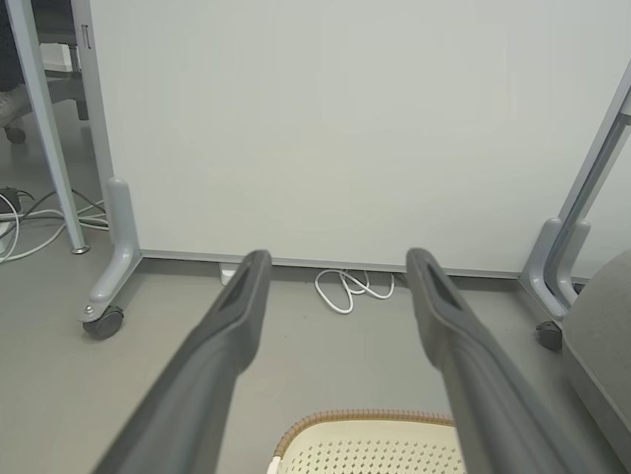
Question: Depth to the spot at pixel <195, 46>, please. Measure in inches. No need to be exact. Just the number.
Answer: 25

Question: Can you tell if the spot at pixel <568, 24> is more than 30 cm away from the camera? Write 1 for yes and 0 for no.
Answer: 1

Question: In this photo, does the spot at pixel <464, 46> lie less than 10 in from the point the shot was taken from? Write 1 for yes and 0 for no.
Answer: 0

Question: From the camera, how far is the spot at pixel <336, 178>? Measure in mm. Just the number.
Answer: 759

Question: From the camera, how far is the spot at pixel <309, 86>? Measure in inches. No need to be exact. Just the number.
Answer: 26

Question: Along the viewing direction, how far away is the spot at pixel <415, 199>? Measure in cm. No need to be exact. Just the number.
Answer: 78

